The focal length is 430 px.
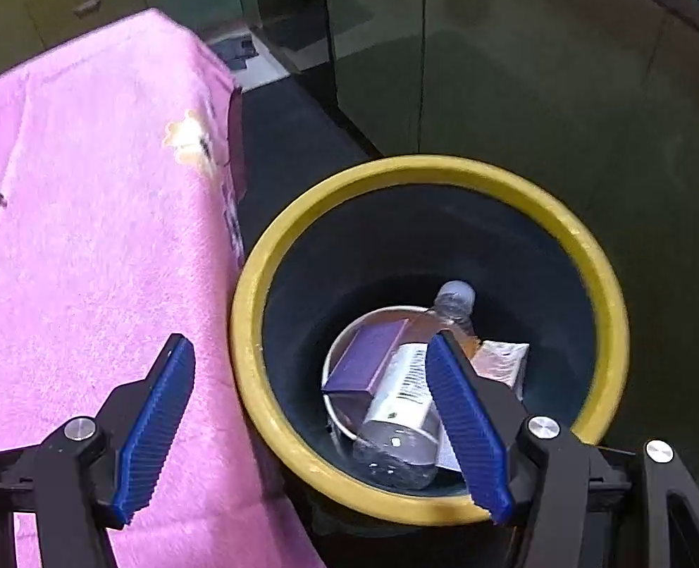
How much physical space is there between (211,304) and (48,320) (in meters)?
0.09

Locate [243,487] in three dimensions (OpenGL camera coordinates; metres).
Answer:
(-0.040, -0.083, -0.159)

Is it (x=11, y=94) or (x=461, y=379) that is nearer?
(x=461, y=379)

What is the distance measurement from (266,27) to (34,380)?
165.1 cm

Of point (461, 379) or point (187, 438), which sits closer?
point (461, 379)

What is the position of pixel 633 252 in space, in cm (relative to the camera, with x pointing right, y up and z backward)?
(37.5, 2.9, -48.1)

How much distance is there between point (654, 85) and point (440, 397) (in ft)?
1.44

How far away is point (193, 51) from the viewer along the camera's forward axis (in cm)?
31.6

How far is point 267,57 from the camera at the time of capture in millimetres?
1556

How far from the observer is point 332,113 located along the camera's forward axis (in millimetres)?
1283

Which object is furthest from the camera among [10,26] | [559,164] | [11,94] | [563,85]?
[10,26]

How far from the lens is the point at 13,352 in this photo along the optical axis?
17.7 centimetres

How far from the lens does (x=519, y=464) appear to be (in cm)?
7.5

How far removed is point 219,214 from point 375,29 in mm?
747

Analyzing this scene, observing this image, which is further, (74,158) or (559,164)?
(559,164)

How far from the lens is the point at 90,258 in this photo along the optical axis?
0.20 meters

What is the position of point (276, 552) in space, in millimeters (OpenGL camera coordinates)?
(-28, -119, -163)

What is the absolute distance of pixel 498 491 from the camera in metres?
0.07

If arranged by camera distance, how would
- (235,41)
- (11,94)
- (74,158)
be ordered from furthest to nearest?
(235,41)
(11,94)
(74,158)

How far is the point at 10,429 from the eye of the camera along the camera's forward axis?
0.15m

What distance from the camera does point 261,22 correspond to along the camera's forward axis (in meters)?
1.46

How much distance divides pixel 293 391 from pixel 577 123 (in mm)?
467

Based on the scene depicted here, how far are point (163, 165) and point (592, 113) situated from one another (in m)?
0.48
